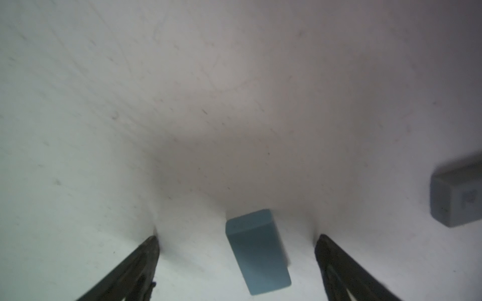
Q: How much must you move, and which ways, to put your fingers on the blue-grey eraser?
A: right: 0.009 meters, down: 0.000 meters and back: 0.006 meters
